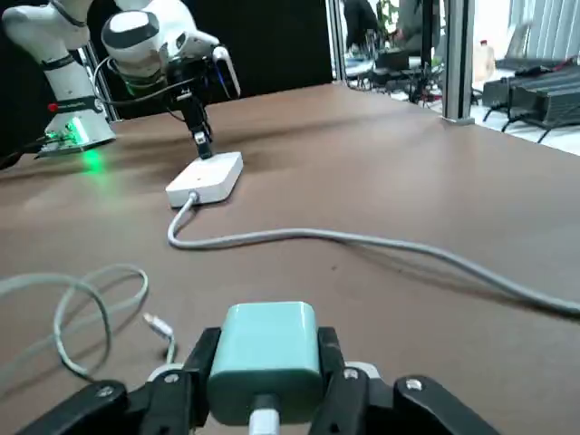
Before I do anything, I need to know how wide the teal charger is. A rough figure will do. roughly 0.04 metres
